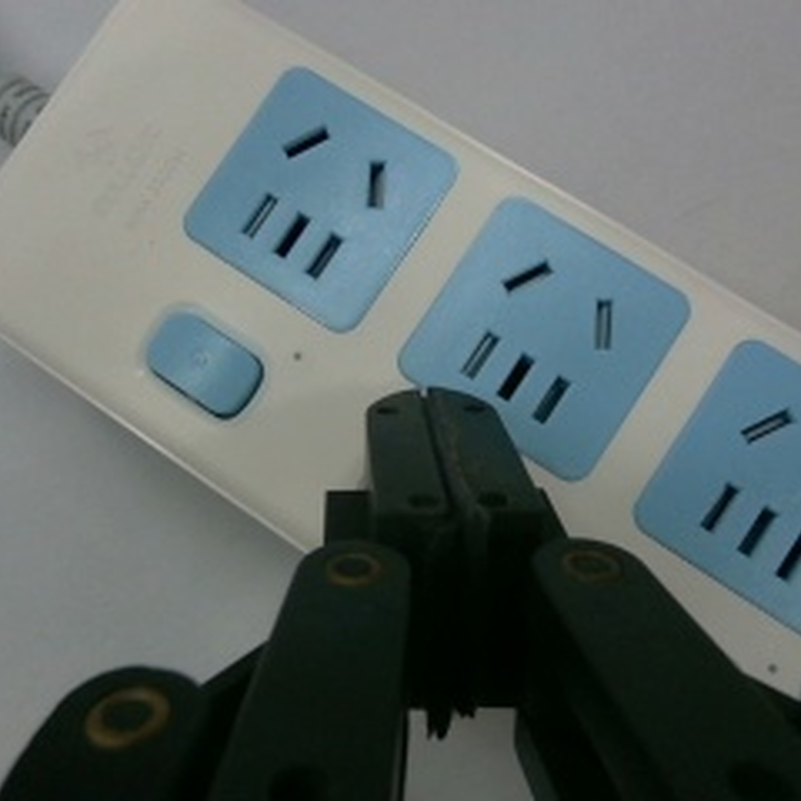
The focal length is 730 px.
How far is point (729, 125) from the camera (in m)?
0.145
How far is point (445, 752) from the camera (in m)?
0.129
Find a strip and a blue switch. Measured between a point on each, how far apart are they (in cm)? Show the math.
Strip: pixel (495, 315), depth ≈ 11.3 cm
Blue switch: pixel (205, 362), depth ≈ 11.5 cm
Difference in the image plane ≈ 4.6 cm
Depth difference = 11.5 - 11.3 = 0.2 cm
Distance = √(difference in the image plane² + depth difference²) = √(4.6² + 0.2²) = 4.6 cm
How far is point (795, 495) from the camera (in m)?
0.107
